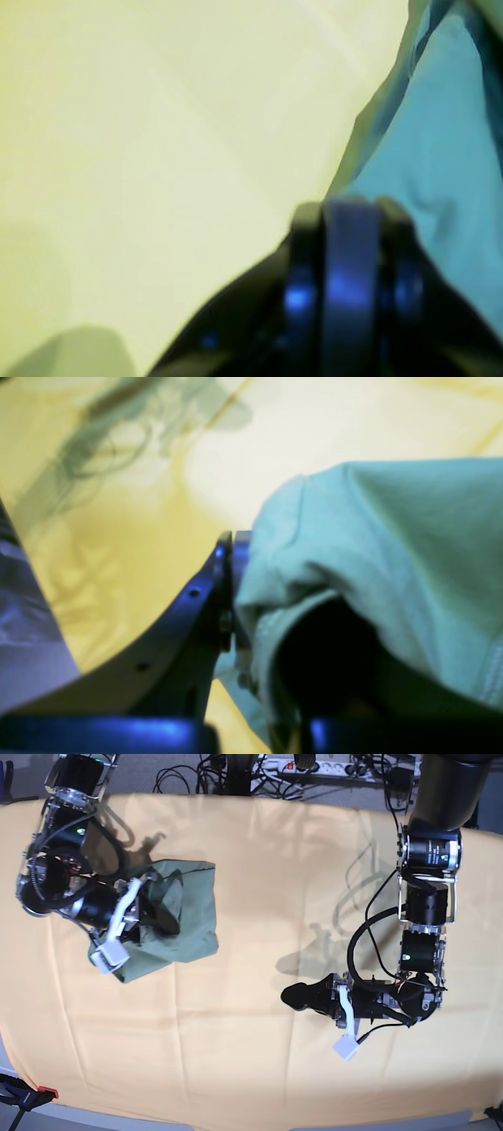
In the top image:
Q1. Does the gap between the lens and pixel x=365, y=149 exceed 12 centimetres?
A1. Yes

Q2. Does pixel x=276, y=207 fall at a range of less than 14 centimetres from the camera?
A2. No

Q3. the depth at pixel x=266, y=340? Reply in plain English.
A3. Measured from the camera, pixel x=266, y=340 is 9.0 centimetres away.

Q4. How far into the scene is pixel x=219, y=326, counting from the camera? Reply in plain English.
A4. The depth of pixel x=219, y=326 is 9.1 centimetres.

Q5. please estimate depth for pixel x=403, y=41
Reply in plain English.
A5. The z-distance from the camera to pixel x=403, y=41 is 35.2 centimetres.

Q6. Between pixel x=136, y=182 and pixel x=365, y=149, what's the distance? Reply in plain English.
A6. The actual distance between pixel x=136, y=182 and pixel x=365, y=149 is close to 11.3 centimetres.

